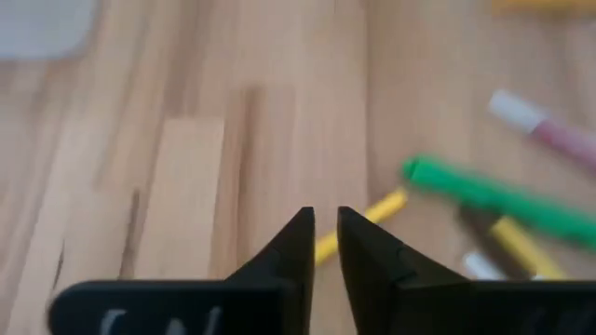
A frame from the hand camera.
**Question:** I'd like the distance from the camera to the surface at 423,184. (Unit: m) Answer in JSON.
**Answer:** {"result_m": 0.172}

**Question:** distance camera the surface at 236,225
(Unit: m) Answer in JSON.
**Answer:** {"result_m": 0.178}

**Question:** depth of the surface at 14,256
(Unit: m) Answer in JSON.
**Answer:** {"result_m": 0.180}

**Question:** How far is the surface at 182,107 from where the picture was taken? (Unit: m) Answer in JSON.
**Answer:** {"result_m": 0.199}

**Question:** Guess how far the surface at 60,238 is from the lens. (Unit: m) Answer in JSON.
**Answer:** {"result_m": 0.181}

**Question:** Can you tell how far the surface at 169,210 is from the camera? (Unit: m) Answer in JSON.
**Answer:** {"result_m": 0.182}

